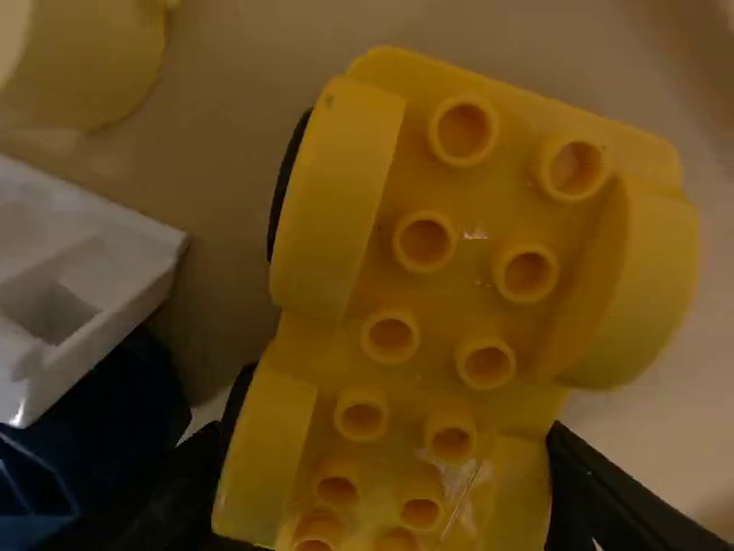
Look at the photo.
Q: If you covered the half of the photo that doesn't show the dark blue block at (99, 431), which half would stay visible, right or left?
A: left
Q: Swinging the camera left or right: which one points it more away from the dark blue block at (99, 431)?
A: right
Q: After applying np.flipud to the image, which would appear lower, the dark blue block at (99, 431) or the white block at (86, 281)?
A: the white block
